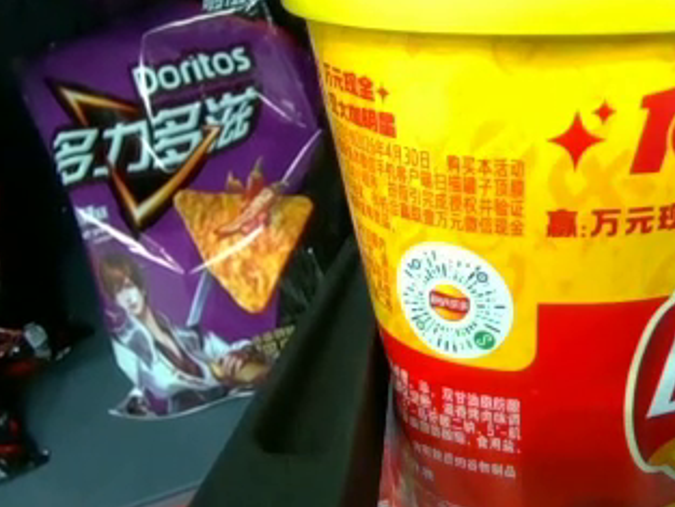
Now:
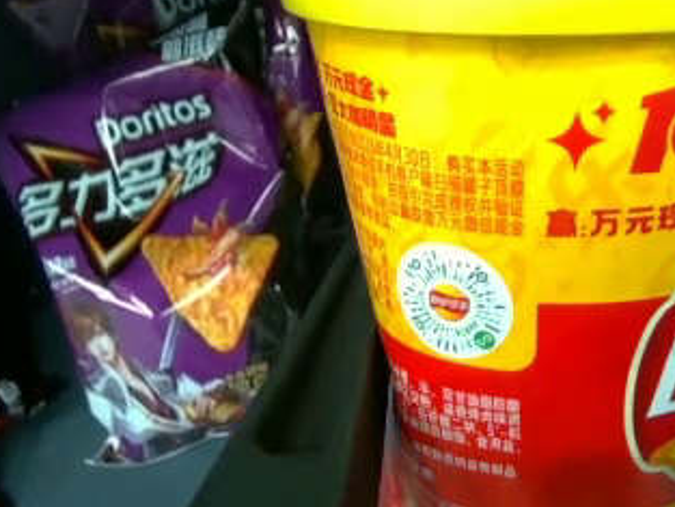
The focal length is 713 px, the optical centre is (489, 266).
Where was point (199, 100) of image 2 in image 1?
[239, 52]
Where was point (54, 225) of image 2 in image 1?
[88, 173]
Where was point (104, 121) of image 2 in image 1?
[141, 69]
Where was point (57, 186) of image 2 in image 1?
[91, 133]
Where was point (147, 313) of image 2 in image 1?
[178, 269]
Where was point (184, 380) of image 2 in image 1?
[211, 338]
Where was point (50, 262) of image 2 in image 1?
[82, 210]
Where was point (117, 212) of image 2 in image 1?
[151, 164]
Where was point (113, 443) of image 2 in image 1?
[137, 395]
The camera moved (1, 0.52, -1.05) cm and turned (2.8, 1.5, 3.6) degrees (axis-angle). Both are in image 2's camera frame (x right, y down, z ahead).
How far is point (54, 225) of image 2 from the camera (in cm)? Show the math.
Match in image 1: (88, 173)
Lens distortion: small
Without the rotation = (88, 173) rotated by (-2.8, -1.5, -3.6) degrees = (61, 233)
Parallax in y = 233 - 225 = 8 px, too small to triangulate
Depth ≈ 39.9 cm
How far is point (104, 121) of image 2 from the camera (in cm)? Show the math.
Match in image 1: (141, 69)
Lens distortion: small
Without the rotation = (141, 69) rotated by (-2.8, -1.5, -3.6) degrees = (111, 126)
Parallax in x = 111 - 104 = 7 px, too small to triangulate
Depth ≈ 39.6 cm
